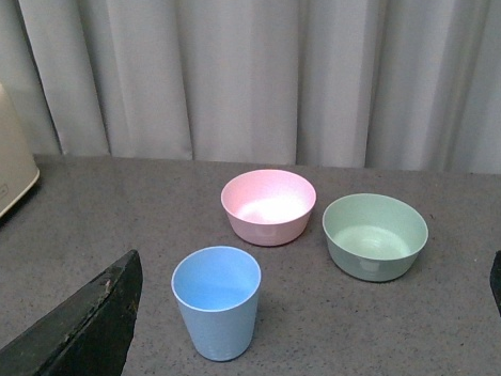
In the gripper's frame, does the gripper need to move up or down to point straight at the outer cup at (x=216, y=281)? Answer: down
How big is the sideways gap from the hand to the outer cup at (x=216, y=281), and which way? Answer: left 64 mm
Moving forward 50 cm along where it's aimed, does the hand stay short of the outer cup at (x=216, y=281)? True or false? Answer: false
